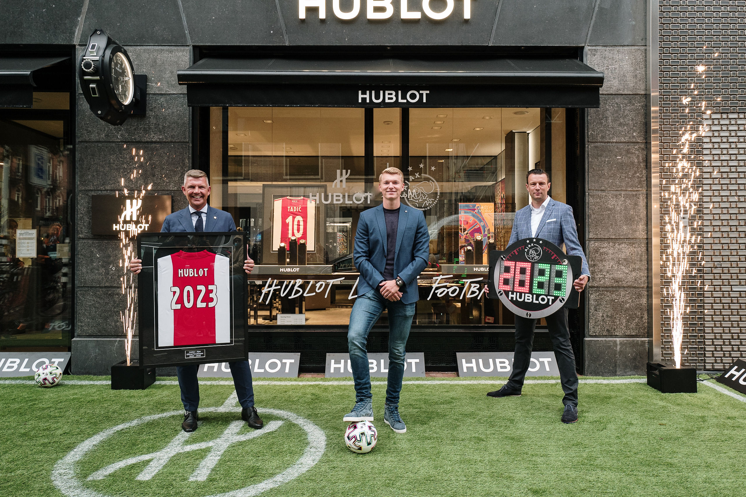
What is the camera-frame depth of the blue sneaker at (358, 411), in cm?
392.0
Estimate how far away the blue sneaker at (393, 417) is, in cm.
436.0
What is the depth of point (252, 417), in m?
4.355
